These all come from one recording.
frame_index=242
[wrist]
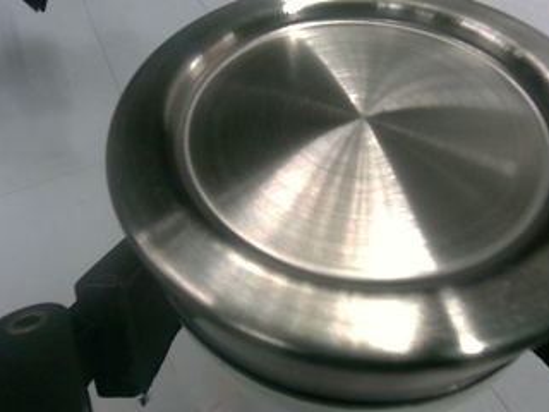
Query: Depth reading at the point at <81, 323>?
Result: ~6.7 cm.
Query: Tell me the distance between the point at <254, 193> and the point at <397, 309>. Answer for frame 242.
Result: ~3.1 cm.
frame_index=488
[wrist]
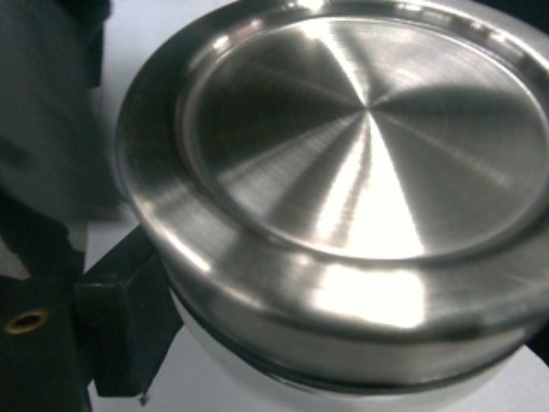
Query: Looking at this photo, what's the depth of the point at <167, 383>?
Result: ~16.6 cm.
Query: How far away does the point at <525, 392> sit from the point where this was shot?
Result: ~14.8 cm.
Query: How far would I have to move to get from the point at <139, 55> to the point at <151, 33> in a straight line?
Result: ~3.5 cm.
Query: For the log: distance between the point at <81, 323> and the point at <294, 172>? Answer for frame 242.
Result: ~4.5 cm.
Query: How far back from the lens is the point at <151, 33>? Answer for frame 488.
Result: ~34.4 cm.
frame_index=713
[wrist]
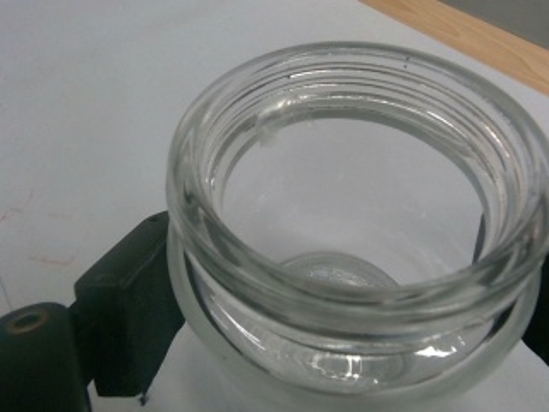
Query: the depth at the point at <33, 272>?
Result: ~16.3 cm.
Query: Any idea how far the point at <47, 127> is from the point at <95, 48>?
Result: ~8.0 cm.
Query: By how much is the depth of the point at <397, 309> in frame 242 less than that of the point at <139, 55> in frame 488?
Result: 27.2 cm.
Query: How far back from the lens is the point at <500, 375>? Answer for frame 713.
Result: ~12.7 cm.
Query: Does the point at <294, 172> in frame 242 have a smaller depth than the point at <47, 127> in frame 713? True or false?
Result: True.
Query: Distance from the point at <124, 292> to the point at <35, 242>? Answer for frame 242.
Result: ~16.5 cm.
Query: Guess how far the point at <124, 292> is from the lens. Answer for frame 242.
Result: ~6.7 cm.
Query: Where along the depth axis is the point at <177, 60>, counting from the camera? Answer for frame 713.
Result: ~25.6 cm.
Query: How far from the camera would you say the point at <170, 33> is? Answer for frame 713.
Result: ~27.7 cm.
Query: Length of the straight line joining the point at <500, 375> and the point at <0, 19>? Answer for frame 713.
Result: ~37.9 cm.
